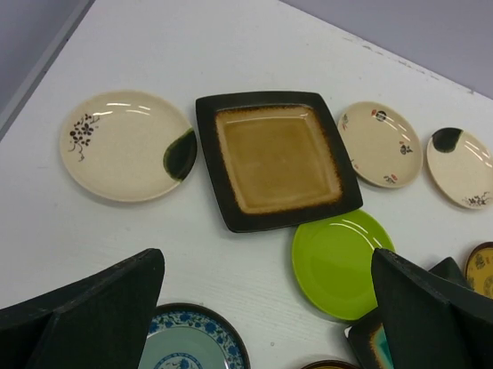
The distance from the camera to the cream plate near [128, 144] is 0.413 meters.
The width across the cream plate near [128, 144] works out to 0.149 meters.
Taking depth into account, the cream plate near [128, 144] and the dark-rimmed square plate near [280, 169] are 0.191 meters apart.
